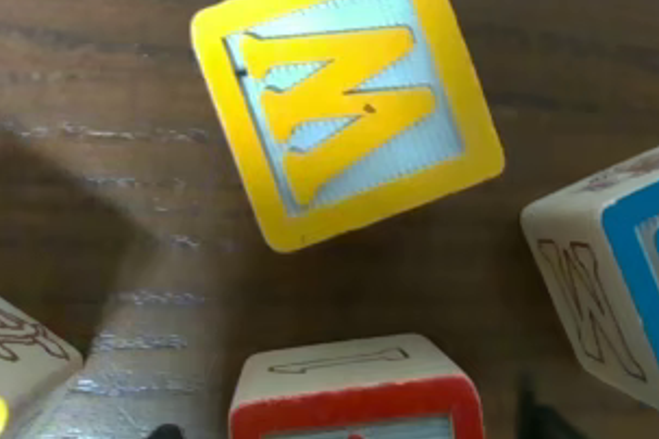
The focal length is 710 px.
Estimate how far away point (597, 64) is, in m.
0.116
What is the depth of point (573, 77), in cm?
11.6
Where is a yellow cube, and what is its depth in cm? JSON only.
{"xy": [331, 53], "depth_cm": 8.2}
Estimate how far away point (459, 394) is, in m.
0.082
